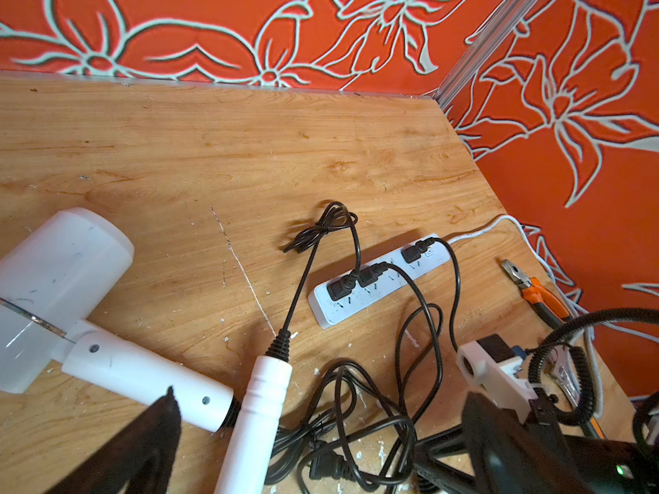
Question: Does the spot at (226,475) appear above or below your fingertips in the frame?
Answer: Below.

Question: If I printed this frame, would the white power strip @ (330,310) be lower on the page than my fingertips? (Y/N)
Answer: N.

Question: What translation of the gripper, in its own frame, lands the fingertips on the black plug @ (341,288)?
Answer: 2.4 centimetres to the right, 8.8 centimetres down, 19.4 centimetres forward.

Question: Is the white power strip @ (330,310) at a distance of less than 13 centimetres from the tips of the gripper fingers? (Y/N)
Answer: N.

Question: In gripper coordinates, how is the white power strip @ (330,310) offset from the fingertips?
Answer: 1.2 centimetres to the right, 11.2 centimetres down, 18.8 centimetres forward.

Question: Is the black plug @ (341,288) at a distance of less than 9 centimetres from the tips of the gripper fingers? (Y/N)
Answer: N.

